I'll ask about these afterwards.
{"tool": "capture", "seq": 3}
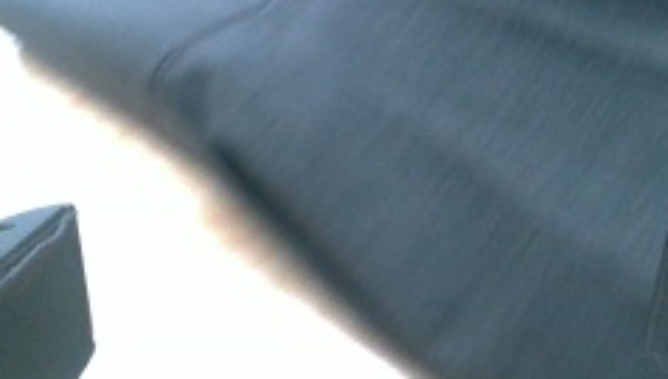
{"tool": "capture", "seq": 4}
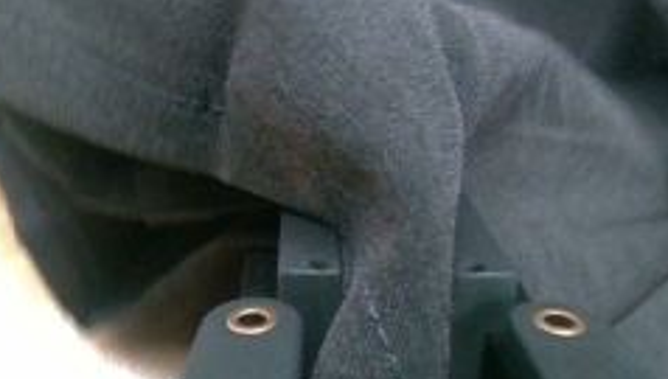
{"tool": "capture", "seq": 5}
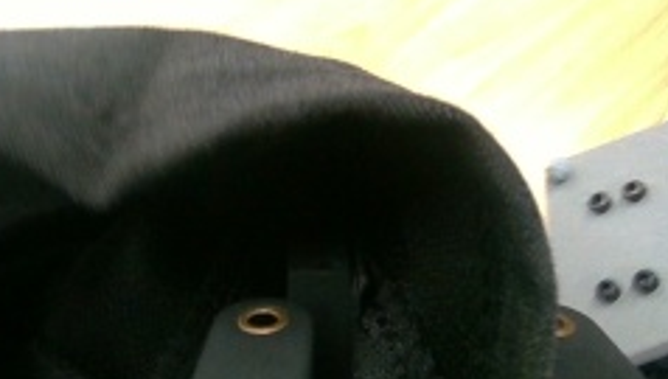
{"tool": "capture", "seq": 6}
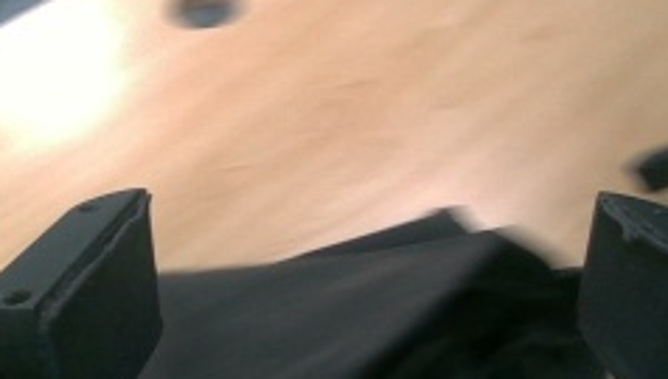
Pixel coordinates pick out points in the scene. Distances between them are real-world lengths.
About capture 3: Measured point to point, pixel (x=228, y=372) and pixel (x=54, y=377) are 11.9 cm apart.
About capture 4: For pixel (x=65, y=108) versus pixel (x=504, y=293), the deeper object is pixel (x=65, y=108).
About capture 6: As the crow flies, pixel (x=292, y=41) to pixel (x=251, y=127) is 8.1 cm.
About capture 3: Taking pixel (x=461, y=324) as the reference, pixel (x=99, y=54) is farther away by 8.8 cm.
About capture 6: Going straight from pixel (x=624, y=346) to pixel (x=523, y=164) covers 27.7 cm.
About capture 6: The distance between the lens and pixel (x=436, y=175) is 35.6 cm.
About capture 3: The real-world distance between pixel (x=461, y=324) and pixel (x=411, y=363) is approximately 2.1 cm.
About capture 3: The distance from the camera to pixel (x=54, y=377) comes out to 8.4 cm.
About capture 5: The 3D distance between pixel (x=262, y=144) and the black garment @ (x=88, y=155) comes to 3.8 cm.
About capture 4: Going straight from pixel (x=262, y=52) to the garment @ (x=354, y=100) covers 1.7 cm.
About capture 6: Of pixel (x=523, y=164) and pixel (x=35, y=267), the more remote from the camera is pixel (x=523, y=164).
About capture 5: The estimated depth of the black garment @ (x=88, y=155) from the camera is 11.5 cm.
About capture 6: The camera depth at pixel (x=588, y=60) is 41.1 cm.
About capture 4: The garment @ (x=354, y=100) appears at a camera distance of 9.4 cm.
